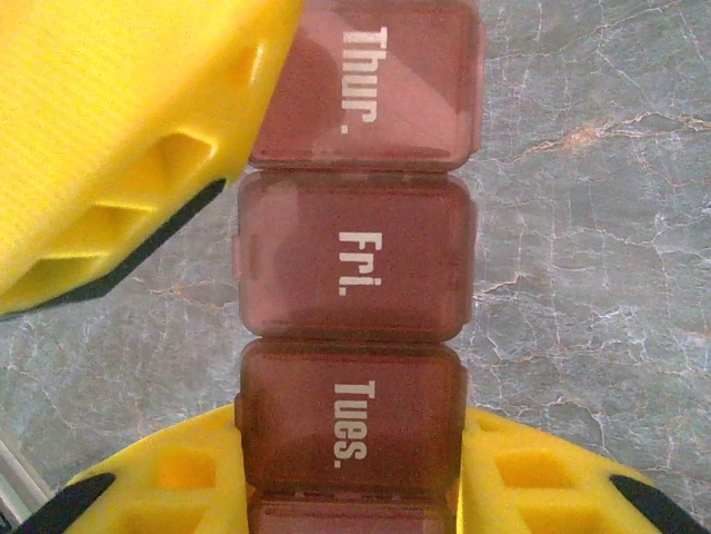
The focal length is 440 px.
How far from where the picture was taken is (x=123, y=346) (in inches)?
12.75

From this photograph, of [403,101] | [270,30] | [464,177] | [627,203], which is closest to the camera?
[270,30]

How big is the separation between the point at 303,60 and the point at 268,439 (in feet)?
0.209

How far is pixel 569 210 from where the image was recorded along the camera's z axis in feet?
0.675

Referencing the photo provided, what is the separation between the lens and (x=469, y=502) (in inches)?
2.47

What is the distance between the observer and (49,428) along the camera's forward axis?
1.136 feet

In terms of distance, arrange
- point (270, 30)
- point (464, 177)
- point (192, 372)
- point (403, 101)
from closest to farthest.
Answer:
point (270, 30)
point (403, 101)
point (464, 177)
point (192, 372)

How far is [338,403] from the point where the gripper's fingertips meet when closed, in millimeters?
23

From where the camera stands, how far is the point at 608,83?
0.207 metres

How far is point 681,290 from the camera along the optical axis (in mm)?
182

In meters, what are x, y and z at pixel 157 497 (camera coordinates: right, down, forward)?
(-0.027, 0.032, 0.058)

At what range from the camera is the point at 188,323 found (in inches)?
11.78

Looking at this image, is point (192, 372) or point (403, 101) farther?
point (192, 372)

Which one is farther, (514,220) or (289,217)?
(514,220)

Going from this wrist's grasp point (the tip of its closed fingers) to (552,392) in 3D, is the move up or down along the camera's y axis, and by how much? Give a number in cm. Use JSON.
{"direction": "down", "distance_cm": 2.3}

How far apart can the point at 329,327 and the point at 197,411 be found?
249 millimetres

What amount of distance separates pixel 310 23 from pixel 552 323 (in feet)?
0.581

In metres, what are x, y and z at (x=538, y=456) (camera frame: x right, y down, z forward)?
(0.029, 0.031, 0.070)

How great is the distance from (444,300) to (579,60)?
20.2 centimetres

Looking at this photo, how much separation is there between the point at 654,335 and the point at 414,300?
0.533 feet

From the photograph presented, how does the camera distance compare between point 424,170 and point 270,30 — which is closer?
point 270,30

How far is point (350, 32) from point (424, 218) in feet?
0.104

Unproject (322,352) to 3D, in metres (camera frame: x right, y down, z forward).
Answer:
(-0.006, 0.015, 0.073)

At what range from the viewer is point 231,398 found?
0.273 metres

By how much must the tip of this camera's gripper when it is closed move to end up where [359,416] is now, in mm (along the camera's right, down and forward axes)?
(0, -9, -20)

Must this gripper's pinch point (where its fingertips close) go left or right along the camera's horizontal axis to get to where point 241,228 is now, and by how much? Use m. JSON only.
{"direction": "left", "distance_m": 0.020}

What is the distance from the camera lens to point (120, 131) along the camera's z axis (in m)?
0.045
